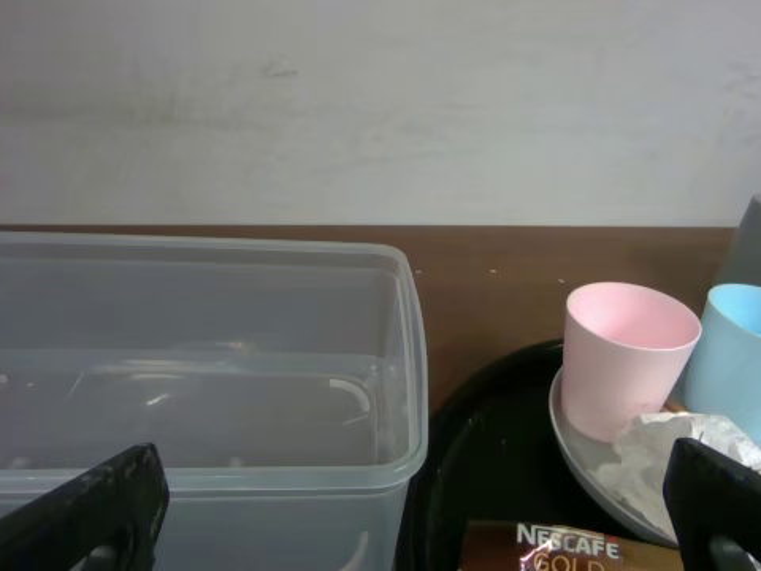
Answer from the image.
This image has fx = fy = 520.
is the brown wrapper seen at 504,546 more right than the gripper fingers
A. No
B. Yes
B. Yes
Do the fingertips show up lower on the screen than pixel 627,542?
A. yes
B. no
B. no
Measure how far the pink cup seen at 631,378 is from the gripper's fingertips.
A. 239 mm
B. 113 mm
A. 239 mm
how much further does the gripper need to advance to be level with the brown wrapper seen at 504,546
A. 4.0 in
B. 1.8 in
A. 4.0 in
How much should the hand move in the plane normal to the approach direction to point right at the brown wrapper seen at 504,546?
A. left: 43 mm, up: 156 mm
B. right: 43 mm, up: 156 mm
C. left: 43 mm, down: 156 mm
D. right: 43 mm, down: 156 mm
D. right: 43 mm, down: 156 mm
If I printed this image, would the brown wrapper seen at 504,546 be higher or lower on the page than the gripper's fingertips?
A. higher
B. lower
B. lower
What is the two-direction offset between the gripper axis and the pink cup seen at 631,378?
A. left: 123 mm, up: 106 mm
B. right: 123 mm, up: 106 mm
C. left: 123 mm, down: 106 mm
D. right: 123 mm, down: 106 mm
D. right: 123 mm, down: 106 mm
